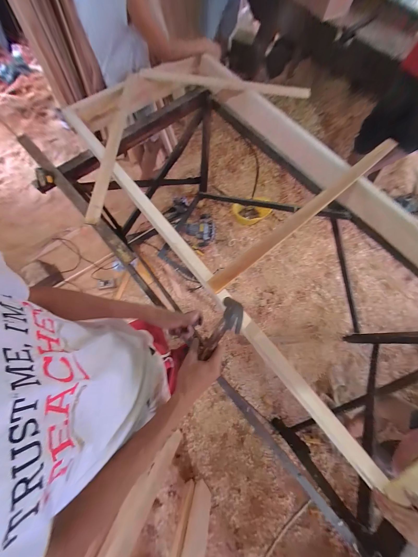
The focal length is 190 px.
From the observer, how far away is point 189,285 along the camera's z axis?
156.9 centimetres

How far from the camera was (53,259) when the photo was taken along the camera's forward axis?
1588mm

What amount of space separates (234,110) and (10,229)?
2057 millimetres

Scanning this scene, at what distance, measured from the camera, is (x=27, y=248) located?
1.65 metres

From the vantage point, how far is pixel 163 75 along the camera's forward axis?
85.7 cm

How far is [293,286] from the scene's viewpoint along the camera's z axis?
1559 mm

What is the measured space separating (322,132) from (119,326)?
2328mm

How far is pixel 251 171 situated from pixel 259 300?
3.828ft

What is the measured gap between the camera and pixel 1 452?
0.17m

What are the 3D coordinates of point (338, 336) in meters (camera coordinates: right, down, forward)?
(0.961, 0.432, 1.430)

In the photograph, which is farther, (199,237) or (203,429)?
(199,237)

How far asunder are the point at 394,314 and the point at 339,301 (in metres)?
0.43

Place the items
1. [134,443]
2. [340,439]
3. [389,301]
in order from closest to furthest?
[134,443]
[340,439]
[389,301]

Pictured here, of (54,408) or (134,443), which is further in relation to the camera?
(134,443)

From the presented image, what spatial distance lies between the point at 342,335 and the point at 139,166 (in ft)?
7.42

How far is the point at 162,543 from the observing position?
3.666 feet

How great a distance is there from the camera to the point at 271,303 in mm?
1508

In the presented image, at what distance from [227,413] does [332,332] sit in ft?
3.13

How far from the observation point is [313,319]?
1.48 meters

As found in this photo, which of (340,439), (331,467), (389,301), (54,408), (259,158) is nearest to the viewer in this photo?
(54,408)

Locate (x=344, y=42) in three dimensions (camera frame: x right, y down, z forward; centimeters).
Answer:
(99.0, -172.6, 140.8)

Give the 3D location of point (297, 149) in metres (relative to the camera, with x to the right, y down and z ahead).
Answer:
(0.514, -0.745, 1.114)

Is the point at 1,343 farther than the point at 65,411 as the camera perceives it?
No
